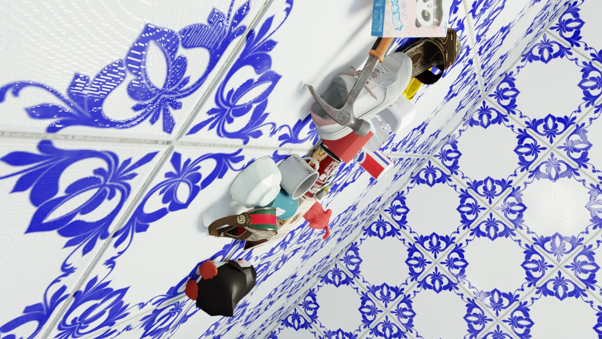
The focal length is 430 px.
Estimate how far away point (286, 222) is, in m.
1.084
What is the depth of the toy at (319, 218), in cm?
136.8
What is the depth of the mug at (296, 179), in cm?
97.0
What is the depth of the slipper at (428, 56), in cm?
103.7
